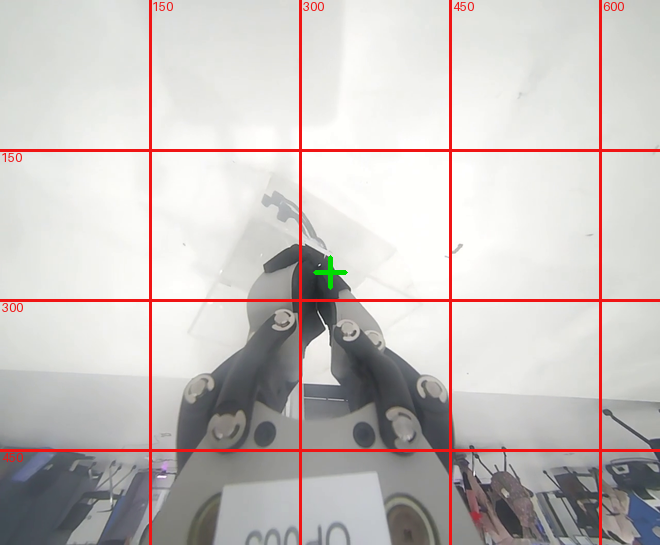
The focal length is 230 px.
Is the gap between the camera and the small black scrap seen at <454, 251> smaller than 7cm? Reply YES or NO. NO
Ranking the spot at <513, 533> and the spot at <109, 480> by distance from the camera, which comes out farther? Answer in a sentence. The spot at <109, 480> is the farther one.
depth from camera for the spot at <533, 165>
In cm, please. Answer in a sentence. That's 11.3cm.
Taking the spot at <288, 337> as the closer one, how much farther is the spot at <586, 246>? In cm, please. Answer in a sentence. I'd say 5.9cm.
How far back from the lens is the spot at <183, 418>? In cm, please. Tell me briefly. 6.7cm or so.
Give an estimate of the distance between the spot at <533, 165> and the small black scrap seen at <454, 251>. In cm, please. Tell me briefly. Just about 5.5cm.
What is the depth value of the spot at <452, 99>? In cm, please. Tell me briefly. Around 9.5cm.
